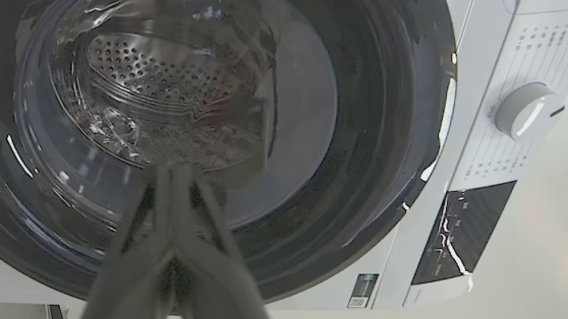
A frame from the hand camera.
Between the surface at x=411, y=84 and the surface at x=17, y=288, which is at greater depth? the surface at x=17, y=288
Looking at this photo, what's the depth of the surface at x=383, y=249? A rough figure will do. roughly 0.61 m
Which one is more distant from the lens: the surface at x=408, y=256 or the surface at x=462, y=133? the surface at x=408, y=256
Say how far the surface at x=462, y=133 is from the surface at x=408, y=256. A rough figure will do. roughly 0.18 m
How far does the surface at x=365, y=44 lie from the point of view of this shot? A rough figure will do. roughly 0.41 m
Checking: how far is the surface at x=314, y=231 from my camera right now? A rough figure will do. roughly 0.52 m
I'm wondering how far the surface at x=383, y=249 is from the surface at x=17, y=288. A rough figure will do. roughly 0.44 m
